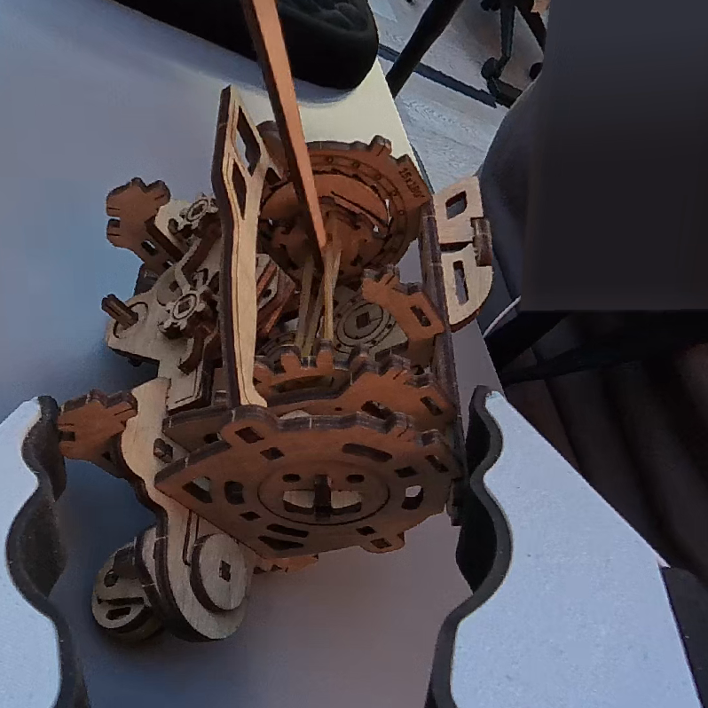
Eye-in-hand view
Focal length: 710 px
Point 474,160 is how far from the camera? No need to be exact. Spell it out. two hundred twenty-nine centimetres
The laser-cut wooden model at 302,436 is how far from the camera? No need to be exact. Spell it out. eleven centimetres
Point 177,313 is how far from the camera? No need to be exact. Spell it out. fifteen centimetres
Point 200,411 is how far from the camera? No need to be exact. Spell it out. thirteen centimetres
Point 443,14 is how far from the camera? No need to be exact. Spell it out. one hundred two centimetres
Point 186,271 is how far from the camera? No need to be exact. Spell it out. sixteen centimetres
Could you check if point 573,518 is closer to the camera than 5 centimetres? no
